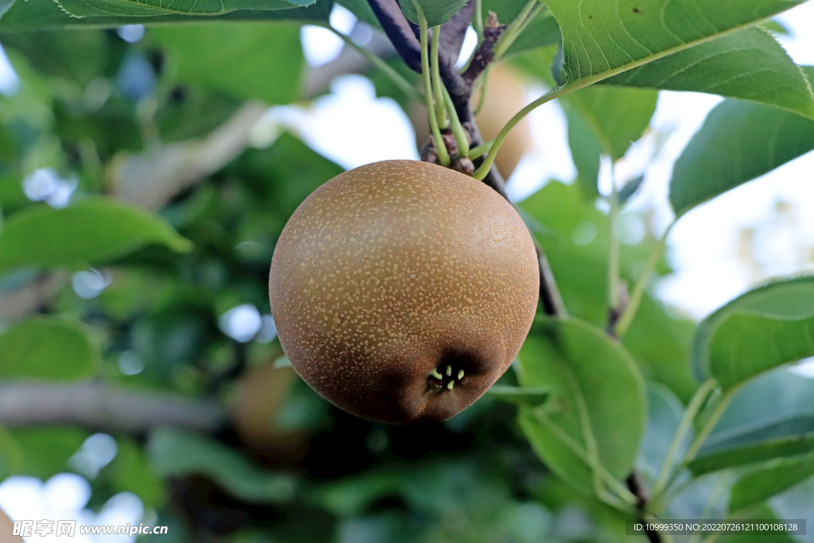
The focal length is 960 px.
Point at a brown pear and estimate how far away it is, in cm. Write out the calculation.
Pixel: (403, 290)
Endpoints: (278, 331), (532, 246)
Apparent size = sqrt((532 - 278)^2 + (331 - 246)^2) = 268 px
Actual size: about 8.3 cm
Depth = focal length * actual size / apparent size = 960 * 8.3 / 268 = 29.7 cm
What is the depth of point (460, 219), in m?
0.295
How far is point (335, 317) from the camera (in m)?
0.291
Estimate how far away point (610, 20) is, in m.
0.305
